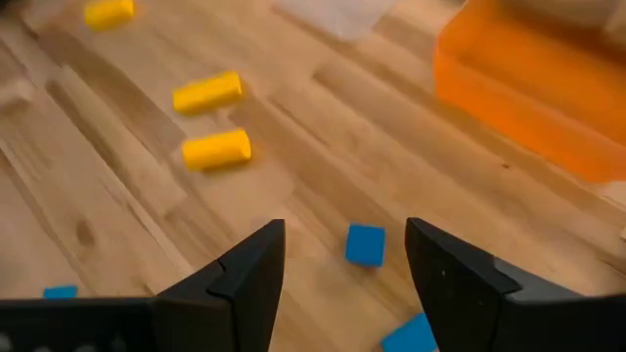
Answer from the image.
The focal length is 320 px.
Question: Can you tell me the distance from the gripper's fingers to the small blue cube @ (366,236)? Roughly is fine.
Answer: Roughly 0.15 metres

Question: How far apart sideways are the gripper tips and the yellow bar block @ (222,150), and in what direction? Roughly is fine.
Answer: 0.11 metres left

Question: Tool frame: the blue block @ (409,336)'s up/down offset from the tool axis? Roughly is fine.
Answer: 0.15 metres down

Question: Tell me which way, left or right, the TCP should go for the blue block @ (409,336).
Answer: Right

Question: What's the distance to the yellow bar block @ (222,150) from the camera position? Roughly is fine.
Answer: Roughly 0.31 metres

Question: What distance separates the blue block @ (409,336) from the camera? Roughly is fine.
Answer: Roughly 0.25 metres

